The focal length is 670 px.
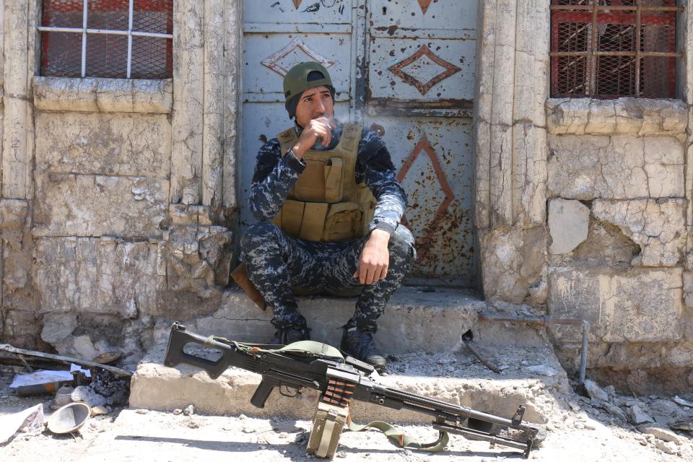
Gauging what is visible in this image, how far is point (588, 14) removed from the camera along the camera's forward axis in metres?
3.72

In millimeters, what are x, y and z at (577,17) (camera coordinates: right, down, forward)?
(1292, -1191, 3719)

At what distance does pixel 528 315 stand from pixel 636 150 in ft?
3.55

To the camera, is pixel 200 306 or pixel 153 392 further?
pixel 200 306

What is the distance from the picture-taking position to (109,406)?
3.34 meters

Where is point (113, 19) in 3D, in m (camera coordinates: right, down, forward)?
(-1.32, -1.20, 3.77)

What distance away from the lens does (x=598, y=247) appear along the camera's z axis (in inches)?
145

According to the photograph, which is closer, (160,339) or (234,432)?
(234,432)

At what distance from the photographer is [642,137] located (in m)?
3.66

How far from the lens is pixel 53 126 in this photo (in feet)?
12.2

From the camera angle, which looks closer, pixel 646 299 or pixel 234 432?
pixel 234 432

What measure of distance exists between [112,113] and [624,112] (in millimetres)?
2800

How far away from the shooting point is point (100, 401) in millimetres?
3322

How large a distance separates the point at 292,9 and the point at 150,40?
3.04 ft

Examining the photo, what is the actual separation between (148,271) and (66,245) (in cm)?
48

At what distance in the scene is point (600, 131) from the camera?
3.64m

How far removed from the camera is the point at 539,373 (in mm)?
3283

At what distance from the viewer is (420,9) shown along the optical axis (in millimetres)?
4172

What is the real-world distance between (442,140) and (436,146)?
0.17 ft

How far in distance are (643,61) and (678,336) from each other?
5.08ft

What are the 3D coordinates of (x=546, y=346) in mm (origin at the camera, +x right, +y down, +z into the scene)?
(1089, 632, 3633)
